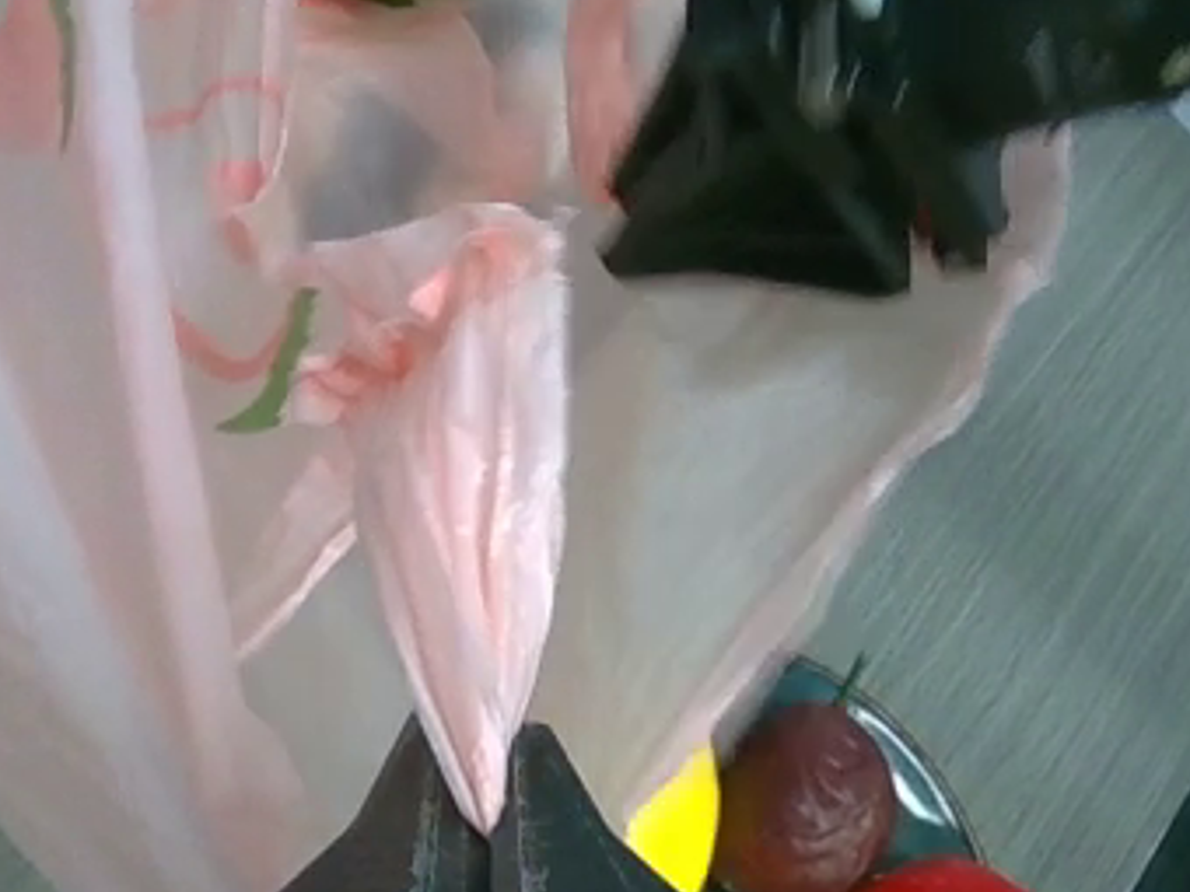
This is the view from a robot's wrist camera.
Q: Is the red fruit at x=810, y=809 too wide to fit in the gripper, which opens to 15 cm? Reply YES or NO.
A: NO
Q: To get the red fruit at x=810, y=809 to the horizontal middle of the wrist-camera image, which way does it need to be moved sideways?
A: left
